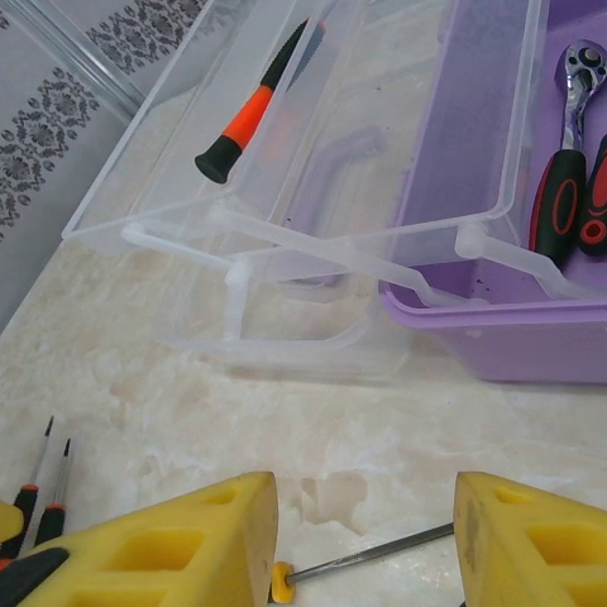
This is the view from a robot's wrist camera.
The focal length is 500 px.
Query: Estimate how much forward motion is left before the fingertips draw even with the lilac plastic box at <591, 343>. Reply in plain English.
Result: Approximately 0.071m.
Query: Does the lilac plastic box at <591, 343> lie on the left-hand or right-hand side of the gripper? Reply in plain English.
Result: Right.
